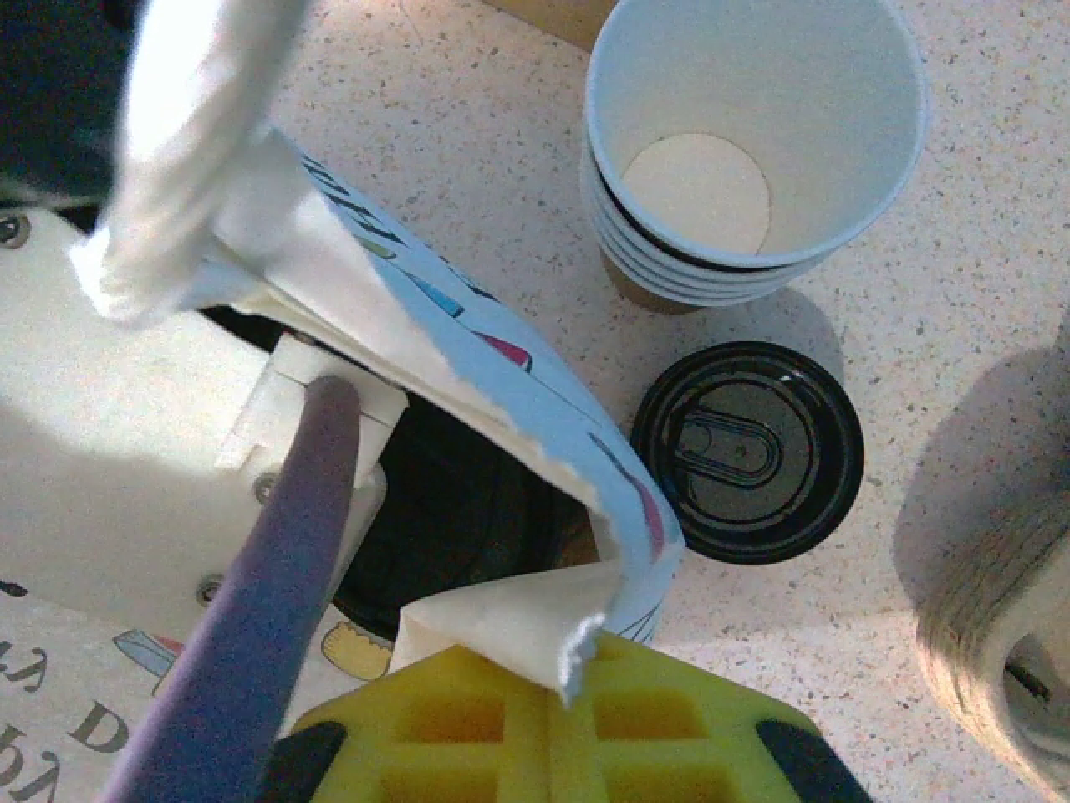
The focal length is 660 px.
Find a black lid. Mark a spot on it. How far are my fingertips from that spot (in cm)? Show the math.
Where the fingertips would meet: at (547, 651), depth ≈ 9.3 cm
Black lid: at (744, 434), depth ≈ 27.8 cm
Ahead = object depth - fingertip depth = 27.8 - 9.3 = 18.5 cm
Right of the fingertips ≈ 8.7 cm
Down from the fingertips ≈ -2.4 cm
Distance = √(ahead² + right² + down²) = √(18.5² + 8.7² + (-2.4)²) = 20.6 cm
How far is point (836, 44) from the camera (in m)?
0.182
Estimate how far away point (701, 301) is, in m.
0.215
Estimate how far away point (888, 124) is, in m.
0.176
